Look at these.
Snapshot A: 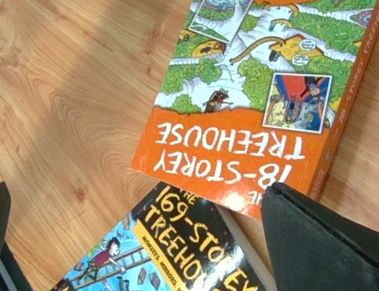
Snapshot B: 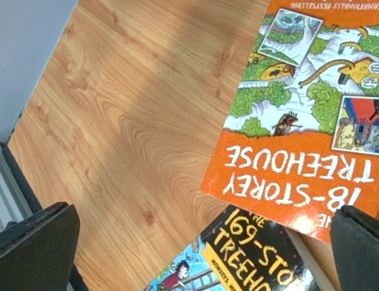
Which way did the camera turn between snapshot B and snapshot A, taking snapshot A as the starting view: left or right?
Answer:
left
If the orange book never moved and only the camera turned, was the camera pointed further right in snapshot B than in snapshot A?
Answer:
no
